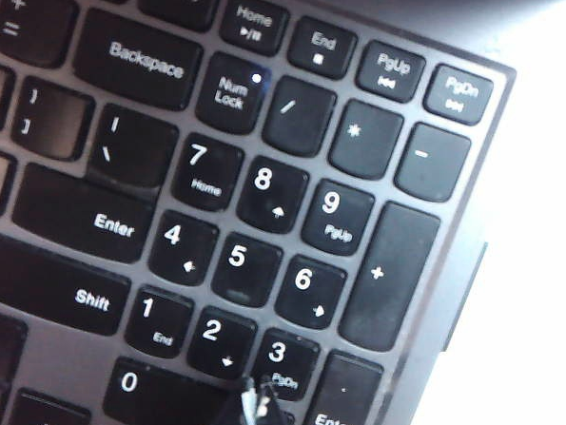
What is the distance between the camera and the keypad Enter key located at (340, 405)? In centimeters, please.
10.4 cm
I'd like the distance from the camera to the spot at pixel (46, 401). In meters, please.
0.107 m
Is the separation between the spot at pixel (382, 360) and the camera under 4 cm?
no
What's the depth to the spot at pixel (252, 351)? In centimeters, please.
10.4 cm
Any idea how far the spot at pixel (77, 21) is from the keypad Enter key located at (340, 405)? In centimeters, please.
10.7 cm
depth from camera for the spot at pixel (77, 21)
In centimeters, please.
9.7 cm
